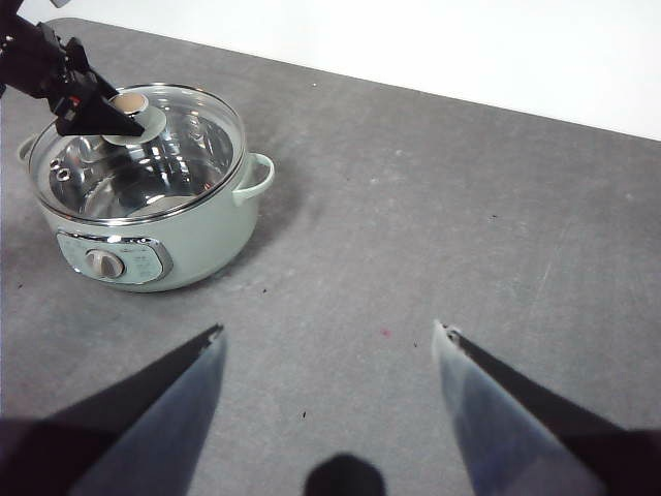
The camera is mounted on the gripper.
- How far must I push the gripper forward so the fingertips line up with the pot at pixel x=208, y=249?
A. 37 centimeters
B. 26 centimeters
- A. 37 centimeters
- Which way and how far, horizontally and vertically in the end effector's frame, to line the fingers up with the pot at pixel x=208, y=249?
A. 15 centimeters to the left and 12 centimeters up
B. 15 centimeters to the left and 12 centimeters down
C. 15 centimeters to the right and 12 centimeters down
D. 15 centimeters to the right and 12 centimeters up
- B. 15 centimeters to the left and 12 centimeters down
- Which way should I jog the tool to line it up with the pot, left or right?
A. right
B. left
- B. left
